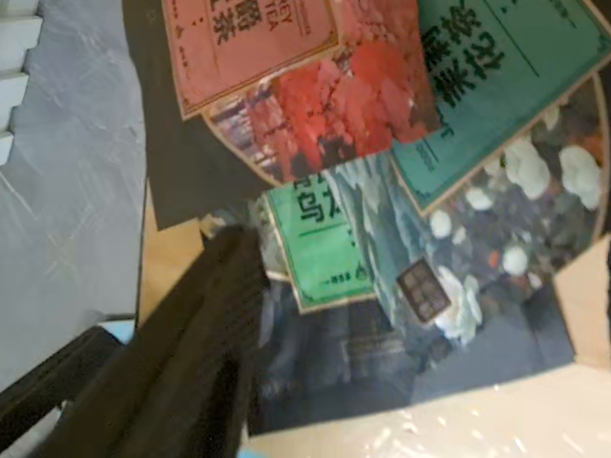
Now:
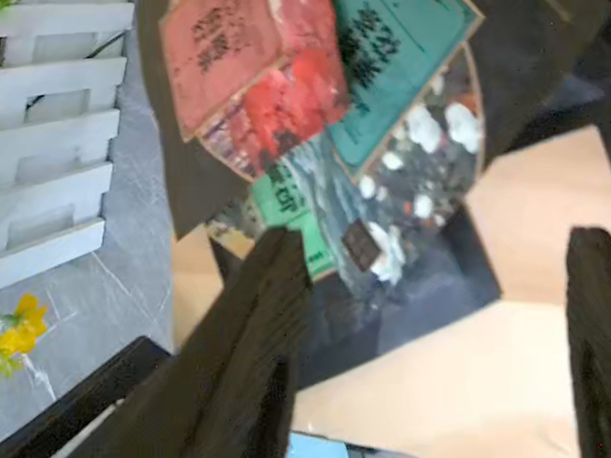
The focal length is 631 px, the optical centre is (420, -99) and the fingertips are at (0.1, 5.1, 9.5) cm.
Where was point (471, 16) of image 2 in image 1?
[608, 43]
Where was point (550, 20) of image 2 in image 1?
out of view
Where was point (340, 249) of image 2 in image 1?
[392, 289]
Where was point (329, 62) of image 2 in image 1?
[407, 67]
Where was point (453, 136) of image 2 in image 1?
[567, 184]
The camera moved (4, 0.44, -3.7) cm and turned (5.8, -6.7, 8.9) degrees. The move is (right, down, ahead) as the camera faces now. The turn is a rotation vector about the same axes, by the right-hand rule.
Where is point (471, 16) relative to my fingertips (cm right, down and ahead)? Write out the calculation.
Same point in image 1: (608, 43)
Lens distortion: small
Corrected for the turn = (608, 43) rotated by (-5.8, 6.7, -8.9) degrees = (725, 80)
Disparity in x = 725 - 471 = 254 px
Pixels from centre = 725 - 420 = 305 px
Depth = (focal length * move right - pixels from centre * move ahead) / disparity = (631 * 4 - 305 * (-3.7)) / 254 = (2524 - (-1128.5)) / 254 = 3652.5 / 254 = 14.4 cm
Right of the camera ≈ 1.2 cm
Down from the camera ≈ 2.4 cm
Offset = (right, down, depth) - fingertips = (1.2, 2.4, 14.4) - (0.1, 5.1, 9.5) = (1.1, -2.7, 4.9) cm
Would closing now pinch that exact spot? no
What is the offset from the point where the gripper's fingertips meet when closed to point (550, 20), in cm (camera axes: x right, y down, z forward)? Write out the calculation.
Same point in image 1: out of view, so can't triangulate
Depth by eye ≈ 13.3 cm
Right of the camera ≈ 2.7 cm
Down from the camera ≈ 2.3 cm
Offset = (right, down, depth) - fingertips = (2.7, 2.3, 13.3) - (0.1, 5.1, 9.5) = (2.6, -2.8, 3.8) cm
Would closing now pinch that exact spot? no
